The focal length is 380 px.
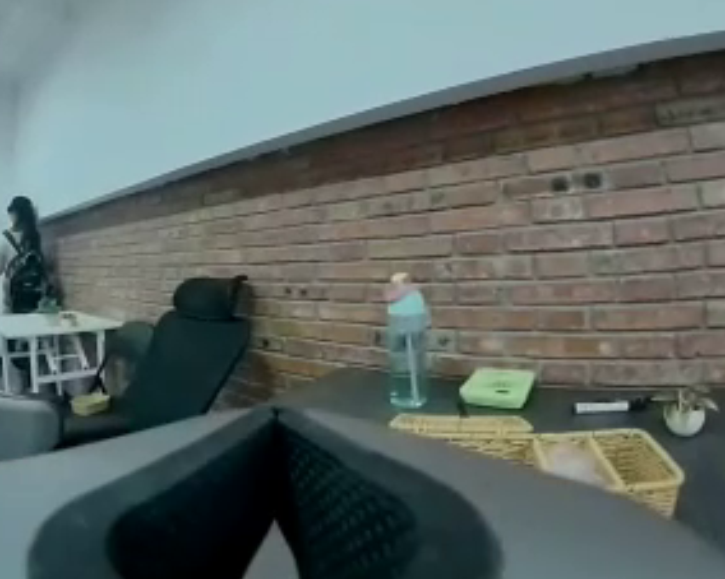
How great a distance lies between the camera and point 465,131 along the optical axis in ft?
3.008

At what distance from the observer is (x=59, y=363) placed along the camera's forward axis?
1.587 metres

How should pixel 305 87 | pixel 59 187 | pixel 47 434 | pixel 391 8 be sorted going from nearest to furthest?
pixel 47 434
pixel 391 8
pixel 305 87
pixel 59 187

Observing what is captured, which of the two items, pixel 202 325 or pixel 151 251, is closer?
pixel 202 325

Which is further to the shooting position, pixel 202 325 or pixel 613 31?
pixel 202 325

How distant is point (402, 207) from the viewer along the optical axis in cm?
102.6

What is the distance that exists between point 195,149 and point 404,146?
76.8 centimetres

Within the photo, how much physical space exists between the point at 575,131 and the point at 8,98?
499.3 centimetres

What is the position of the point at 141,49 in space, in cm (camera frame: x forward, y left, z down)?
(141.7, 103.5, -114.3)

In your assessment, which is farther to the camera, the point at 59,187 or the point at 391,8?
the point at 59,187

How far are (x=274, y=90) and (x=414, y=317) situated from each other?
2.567 ft

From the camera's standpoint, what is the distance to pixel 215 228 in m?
1.406

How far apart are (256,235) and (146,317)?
0.868 m

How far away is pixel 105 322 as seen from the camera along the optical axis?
6.021 feet

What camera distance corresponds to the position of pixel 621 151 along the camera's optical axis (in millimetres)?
755

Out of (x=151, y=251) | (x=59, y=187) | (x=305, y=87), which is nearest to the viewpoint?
(x=305, y=87)

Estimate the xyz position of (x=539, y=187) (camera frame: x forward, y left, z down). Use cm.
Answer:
(85.2, -41.4, -22.3)

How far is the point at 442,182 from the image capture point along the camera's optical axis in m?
0.962

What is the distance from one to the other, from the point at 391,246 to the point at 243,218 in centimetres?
59.1

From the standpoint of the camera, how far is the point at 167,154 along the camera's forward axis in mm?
1335

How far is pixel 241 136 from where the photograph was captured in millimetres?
1114

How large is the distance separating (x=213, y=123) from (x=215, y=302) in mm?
625

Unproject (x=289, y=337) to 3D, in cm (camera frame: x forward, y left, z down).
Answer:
(125.3, 23.5, 16.2)
